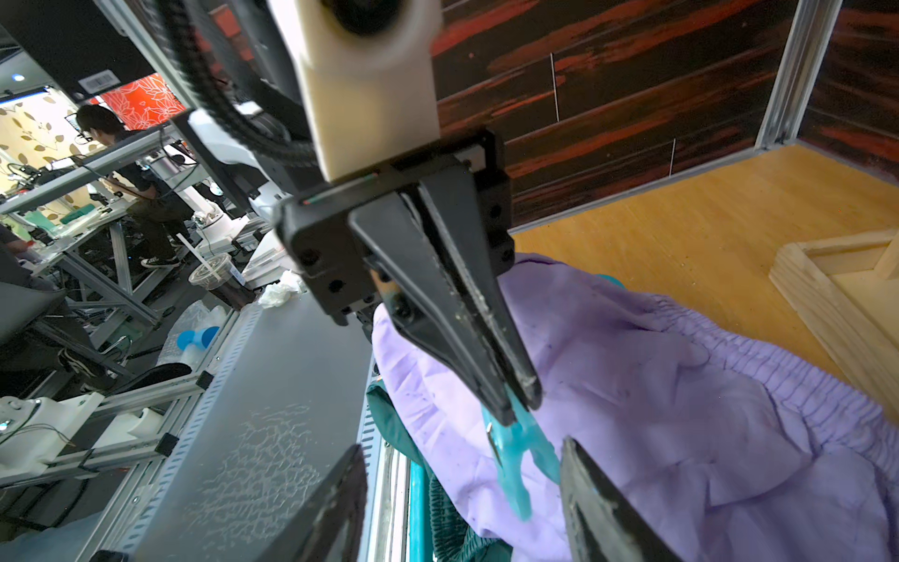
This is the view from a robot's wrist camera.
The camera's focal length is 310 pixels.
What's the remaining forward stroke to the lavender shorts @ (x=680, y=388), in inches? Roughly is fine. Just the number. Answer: 4
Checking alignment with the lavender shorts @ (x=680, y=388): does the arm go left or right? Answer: right
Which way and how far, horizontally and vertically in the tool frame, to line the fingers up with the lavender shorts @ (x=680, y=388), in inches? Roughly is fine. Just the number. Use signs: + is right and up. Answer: (6, -3)
